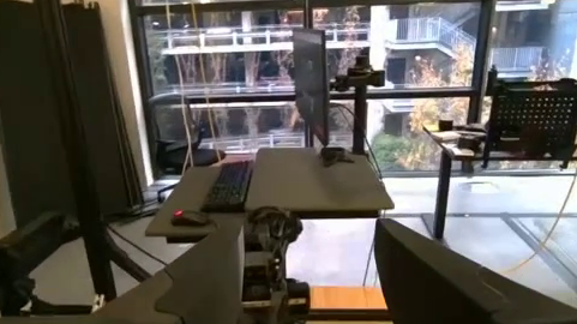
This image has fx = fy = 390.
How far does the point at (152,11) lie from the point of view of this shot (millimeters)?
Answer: 3739 millimeters
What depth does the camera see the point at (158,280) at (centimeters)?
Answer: 6.9 centimeters
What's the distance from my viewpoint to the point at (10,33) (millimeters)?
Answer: 2748 millimeters
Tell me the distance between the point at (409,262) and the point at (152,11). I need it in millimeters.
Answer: 4166 millimeters
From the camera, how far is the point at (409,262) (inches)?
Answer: 3.3 inches
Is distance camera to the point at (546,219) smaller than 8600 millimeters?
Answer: yep
